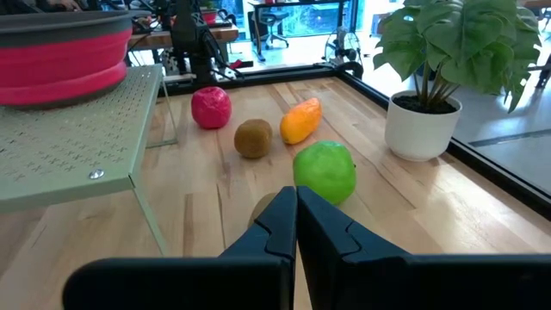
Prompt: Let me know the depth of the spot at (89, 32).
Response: 26.3 centimeters or so.

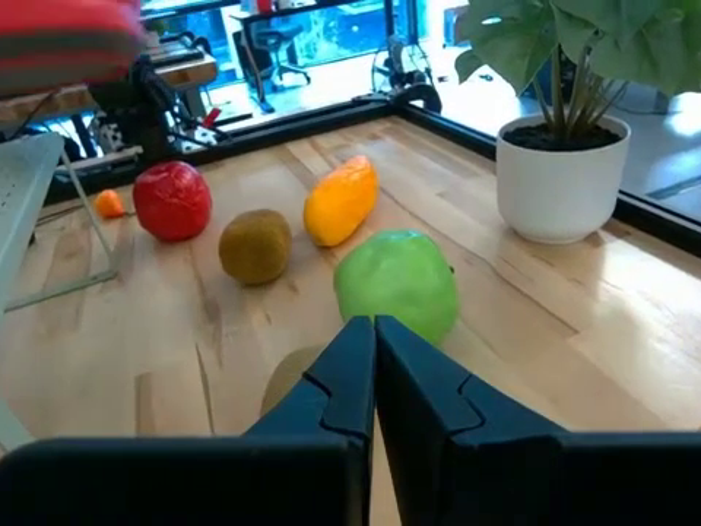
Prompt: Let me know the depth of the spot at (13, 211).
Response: 23.8 centimeters or so.

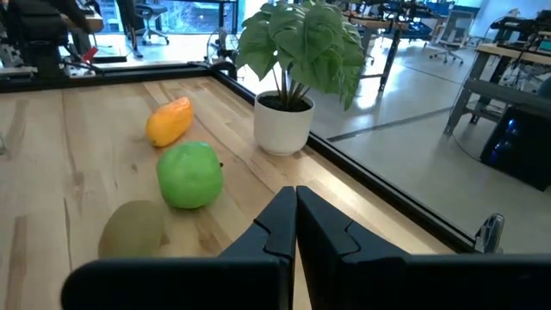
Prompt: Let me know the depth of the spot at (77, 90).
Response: 60.4 centimeters or so.

